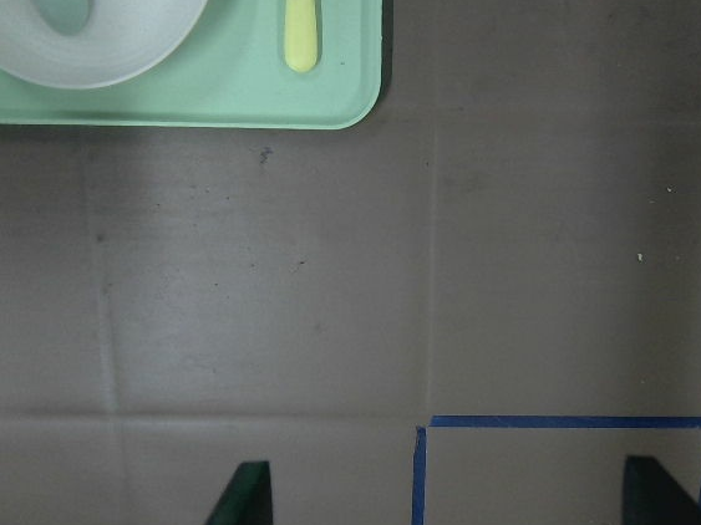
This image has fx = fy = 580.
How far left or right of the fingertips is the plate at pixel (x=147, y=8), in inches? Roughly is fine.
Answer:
7 inches left
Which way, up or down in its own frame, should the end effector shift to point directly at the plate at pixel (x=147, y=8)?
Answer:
up
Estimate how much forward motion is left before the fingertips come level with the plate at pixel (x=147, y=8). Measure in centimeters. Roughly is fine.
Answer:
25 centimeters
